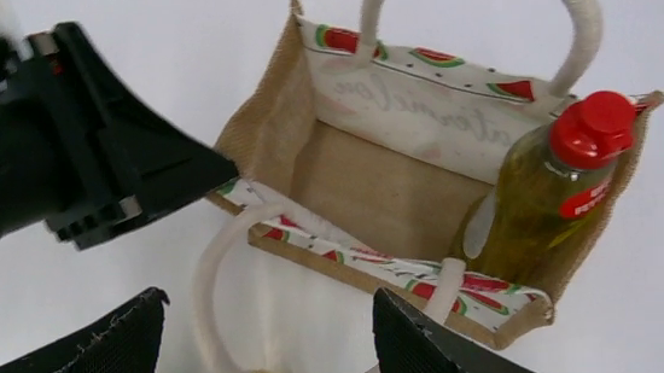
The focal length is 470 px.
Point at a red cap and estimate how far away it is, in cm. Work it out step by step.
Position in the image: (593, 130)
Edges: (579, 102), (610, 160)
Apparent size = √((610 - 579)² + (160 - 102)²) = 66 px
True size ≈ 2.9 cm
Depth = focal length · true size / apparent size = 470 · 2.9 / 66 = 20.7 cm
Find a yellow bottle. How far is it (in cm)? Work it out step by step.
Position in the image: (549, 191)
Edges: (507, 156), (595, 217)
Apparent size = √((595 - 507)² + (217 - 156)²) = 107 px
True size ≈ 5.3 cm
Depth = focal length · true size / apparent size = 470 · 5.3 / 107 = 23.3 cm
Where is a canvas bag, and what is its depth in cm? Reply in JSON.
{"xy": [308, 115], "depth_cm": 37.0}
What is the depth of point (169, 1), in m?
0.514
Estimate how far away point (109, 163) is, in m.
0.207
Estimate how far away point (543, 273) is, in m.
0.262
